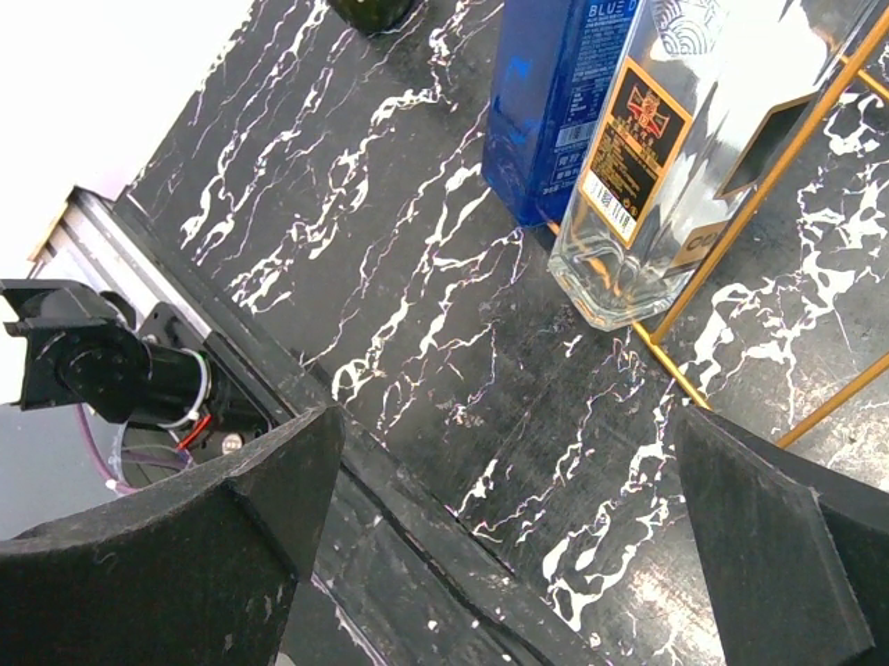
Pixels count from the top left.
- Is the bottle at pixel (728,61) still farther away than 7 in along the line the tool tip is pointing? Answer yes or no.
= no
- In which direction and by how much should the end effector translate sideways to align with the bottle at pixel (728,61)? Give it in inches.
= right: 3.4
